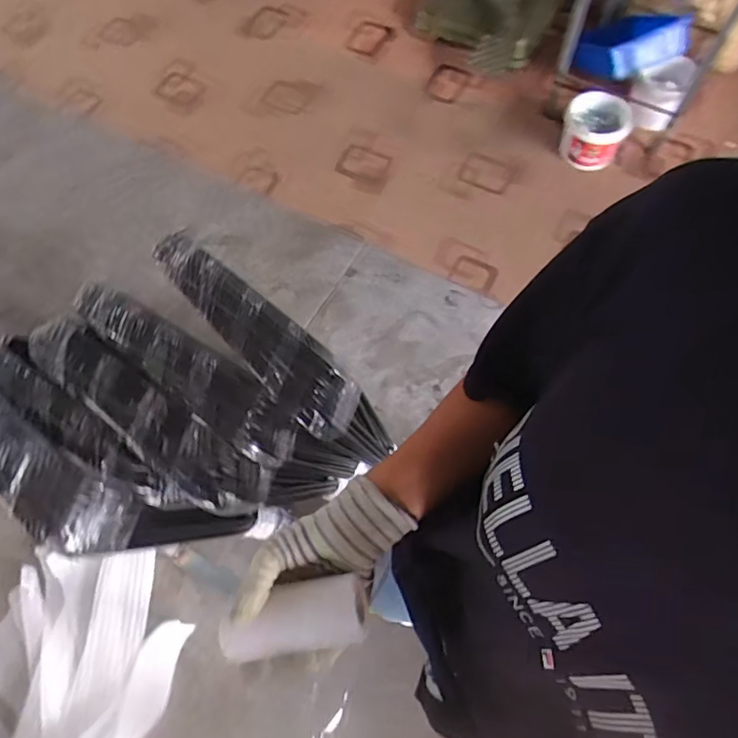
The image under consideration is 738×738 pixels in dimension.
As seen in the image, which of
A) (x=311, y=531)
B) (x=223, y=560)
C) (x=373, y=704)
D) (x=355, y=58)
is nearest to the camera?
(x=311, y=531)

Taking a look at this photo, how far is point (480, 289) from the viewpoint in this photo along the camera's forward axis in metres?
1.625

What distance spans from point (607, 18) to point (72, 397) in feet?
6.452

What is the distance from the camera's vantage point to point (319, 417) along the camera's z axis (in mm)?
646

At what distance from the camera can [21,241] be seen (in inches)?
72.28

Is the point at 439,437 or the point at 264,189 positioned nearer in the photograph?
the point at 439,437

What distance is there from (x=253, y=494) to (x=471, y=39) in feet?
6.319

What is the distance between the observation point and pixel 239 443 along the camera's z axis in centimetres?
61.7

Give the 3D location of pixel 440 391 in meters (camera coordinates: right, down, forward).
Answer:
(0.195, 0.062, 1.480)

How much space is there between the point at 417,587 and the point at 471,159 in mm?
1636

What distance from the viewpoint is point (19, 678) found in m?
1.262

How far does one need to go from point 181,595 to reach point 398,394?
73.7 centimetres

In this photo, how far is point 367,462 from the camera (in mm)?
1065

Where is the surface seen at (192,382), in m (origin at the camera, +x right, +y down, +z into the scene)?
(-0.208, 0.016, 0.640)

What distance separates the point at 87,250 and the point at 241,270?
1.718 feet

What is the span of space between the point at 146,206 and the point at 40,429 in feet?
4.761

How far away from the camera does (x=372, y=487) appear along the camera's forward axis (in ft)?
1.352

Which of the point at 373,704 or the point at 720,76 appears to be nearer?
the point at 373,704

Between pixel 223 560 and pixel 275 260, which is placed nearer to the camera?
pixel 223 560

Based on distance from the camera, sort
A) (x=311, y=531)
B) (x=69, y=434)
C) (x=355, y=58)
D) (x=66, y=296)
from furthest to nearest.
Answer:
(x=355, y=58)
(x=66, y=296)
(x=69, y=434)
(x=311, y=531)

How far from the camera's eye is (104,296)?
68.5 cm

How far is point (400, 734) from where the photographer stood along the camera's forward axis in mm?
1129

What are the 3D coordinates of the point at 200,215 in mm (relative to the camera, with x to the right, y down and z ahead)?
(-585, -531, 1880)
